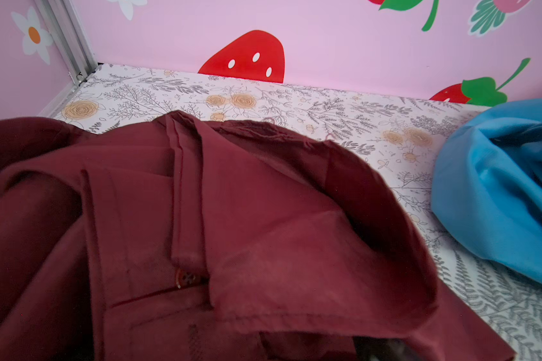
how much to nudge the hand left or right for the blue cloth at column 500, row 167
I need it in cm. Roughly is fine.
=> 23 centimeters to the right to line up with the blue cloth at column 500, row 167.
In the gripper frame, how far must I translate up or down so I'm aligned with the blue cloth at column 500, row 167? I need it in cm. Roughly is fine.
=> The gripper's vertical error to the blue cloth at column 500, row 167, expressed in its own frame, is 2 centimeters up.
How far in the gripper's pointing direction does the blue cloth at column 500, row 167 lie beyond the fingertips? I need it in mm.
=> Estimated 119 millimeters.
